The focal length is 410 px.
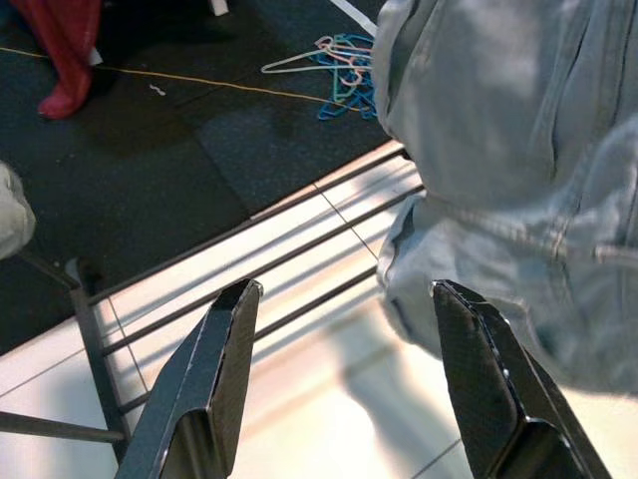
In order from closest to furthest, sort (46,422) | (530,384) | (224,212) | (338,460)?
(530,384)
(46,422)
(338,460)
(224,212)

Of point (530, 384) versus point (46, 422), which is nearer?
point (530, 384)

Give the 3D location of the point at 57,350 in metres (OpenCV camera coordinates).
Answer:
(-0.548, 0.238, 0.834)

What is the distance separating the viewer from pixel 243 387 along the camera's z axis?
93 mm

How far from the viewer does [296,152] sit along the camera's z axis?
3.566 ft

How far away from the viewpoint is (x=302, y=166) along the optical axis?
1061 millimetres

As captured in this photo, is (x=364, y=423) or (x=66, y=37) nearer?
(x=364, y=423)

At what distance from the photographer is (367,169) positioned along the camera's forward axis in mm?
1023

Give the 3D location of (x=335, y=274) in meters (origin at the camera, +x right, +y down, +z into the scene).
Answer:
(0.029, 0.086, 0.899)

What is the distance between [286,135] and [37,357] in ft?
2.55

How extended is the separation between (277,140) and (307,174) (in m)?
0.15

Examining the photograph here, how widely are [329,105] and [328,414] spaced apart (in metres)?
0.82

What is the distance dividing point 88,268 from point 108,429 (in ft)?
1.29

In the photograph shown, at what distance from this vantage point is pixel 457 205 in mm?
375

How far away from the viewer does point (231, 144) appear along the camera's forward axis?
111.1 cm

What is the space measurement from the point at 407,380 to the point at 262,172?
0.61 meters

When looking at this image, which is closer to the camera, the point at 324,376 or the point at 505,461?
the point at 505,461

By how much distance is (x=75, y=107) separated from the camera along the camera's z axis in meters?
1.20

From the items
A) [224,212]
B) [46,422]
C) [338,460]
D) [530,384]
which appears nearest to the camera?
[530,384]

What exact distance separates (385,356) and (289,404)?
0.21m

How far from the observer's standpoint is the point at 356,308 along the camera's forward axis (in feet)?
2.81

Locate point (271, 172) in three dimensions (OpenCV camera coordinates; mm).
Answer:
(-131, -165, 1053)

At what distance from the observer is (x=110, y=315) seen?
2.862 ft
